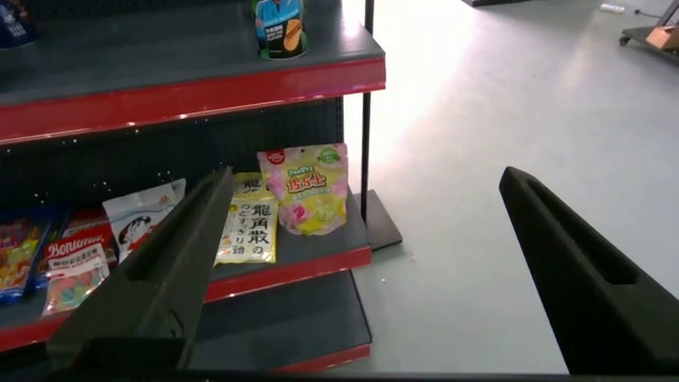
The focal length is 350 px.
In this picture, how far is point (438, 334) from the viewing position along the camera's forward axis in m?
1.190

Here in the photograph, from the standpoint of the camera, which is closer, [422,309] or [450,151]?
[422,309]

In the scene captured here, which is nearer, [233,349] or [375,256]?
[233,349]

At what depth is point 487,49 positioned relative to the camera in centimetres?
266.5

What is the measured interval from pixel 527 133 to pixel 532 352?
1.278 meters

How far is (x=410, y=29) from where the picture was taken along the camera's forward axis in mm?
2860

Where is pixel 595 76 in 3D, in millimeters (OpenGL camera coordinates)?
(1786, 814, -2437)

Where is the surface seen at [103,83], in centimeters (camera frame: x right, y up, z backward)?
(-27.0, 12.6, -39.8)

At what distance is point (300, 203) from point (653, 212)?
176.0cm

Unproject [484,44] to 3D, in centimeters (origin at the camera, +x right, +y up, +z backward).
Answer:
(113.5, 117.2, -273.9)

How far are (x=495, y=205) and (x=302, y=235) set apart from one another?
1150mm

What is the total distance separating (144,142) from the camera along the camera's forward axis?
0.784 meters

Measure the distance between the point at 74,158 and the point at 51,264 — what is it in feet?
0.763

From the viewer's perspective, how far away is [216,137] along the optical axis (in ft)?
2.691

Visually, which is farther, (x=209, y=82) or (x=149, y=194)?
(x=149, y=194)

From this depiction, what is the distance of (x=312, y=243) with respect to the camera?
2.484 ft

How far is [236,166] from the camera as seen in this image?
0.879 meters

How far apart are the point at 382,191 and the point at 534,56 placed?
6.130ft

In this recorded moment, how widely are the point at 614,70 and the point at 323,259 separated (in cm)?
286.0

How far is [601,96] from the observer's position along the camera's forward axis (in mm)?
2280

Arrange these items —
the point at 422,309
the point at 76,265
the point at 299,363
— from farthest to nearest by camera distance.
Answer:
the point at 422,309 > the point at 299,363 > the point at 76,265

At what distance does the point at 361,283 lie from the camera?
4.294ft

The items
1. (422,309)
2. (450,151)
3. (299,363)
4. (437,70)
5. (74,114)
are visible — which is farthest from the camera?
(437,70)
